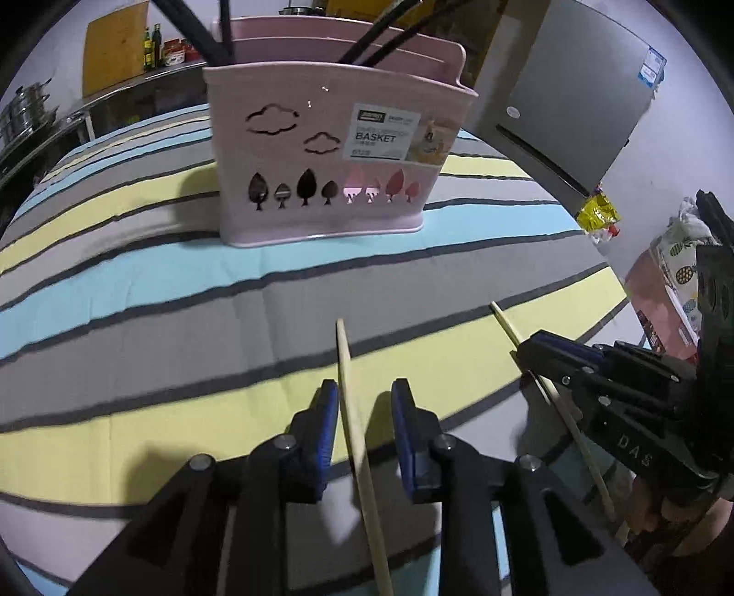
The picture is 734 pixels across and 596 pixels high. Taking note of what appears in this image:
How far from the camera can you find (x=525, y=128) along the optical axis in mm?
790

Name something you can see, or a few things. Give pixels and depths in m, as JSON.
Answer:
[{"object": "pale wooden chopstick", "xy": [353, 426], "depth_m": 0.117}]

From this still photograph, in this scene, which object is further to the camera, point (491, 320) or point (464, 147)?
point (464, 147)

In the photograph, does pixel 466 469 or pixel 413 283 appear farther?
pixel 413 283

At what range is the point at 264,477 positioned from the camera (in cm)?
6.3

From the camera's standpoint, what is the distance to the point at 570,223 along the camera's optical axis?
0.27 metres

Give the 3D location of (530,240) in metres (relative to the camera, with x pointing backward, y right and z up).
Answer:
(-0.223, 0.155, 0.069)

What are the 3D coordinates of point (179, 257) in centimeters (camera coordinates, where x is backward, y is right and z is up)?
(-14.3, -11.2, 3.5)

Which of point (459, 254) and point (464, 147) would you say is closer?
point (459, 254)

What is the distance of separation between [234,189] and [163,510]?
0.15 m

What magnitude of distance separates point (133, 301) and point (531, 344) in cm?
23.3

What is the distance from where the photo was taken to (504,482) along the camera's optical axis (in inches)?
2.55

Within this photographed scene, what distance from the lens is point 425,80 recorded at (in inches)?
3.96

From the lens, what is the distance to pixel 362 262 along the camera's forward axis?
0.17 metres

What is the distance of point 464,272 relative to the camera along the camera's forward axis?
18.3cm

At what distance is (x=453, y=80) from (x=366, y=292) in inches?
5.95

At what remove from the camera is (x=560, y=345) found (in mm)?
137

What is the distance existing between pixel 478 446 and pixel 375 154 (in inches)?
6.43
